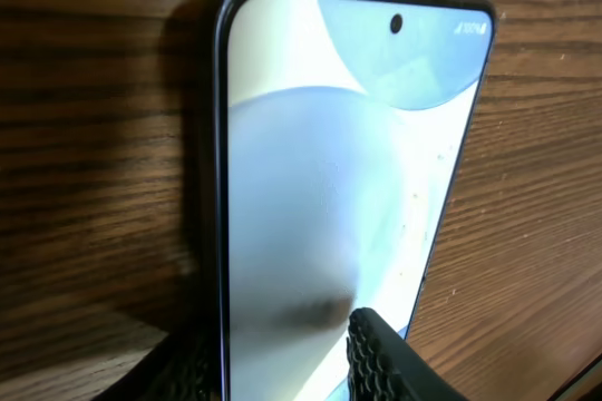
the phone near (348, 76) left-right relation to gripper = right
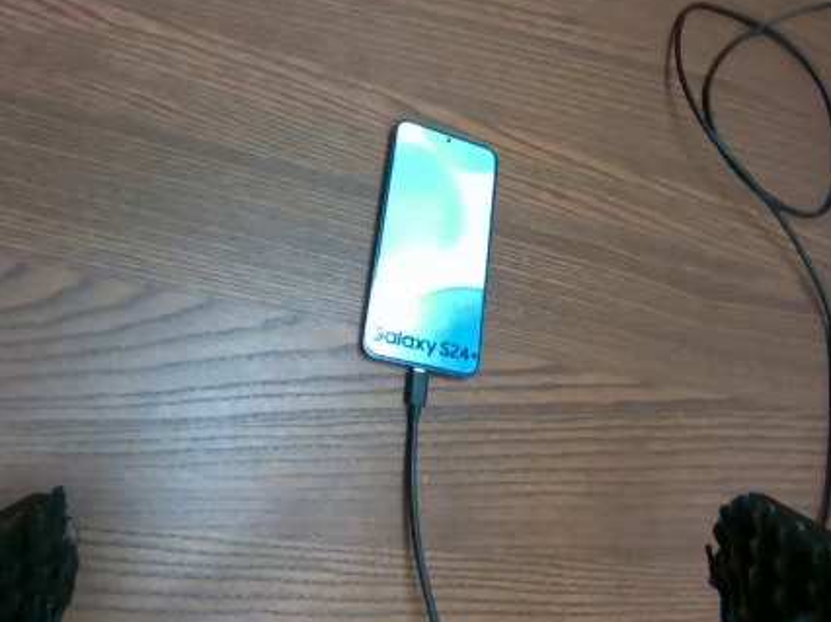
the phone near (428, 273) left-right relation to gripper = right
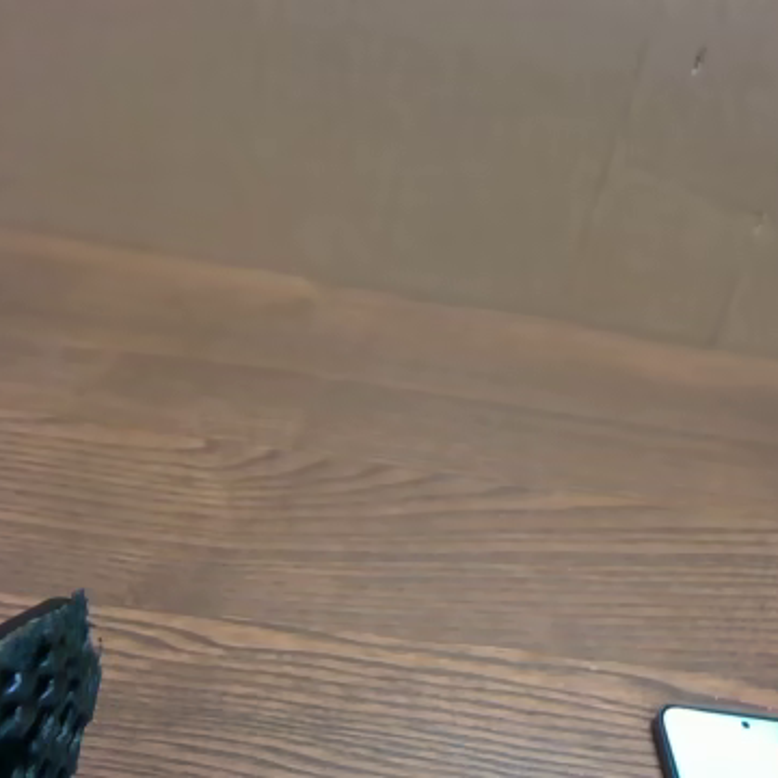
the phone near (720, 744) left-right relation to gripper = right
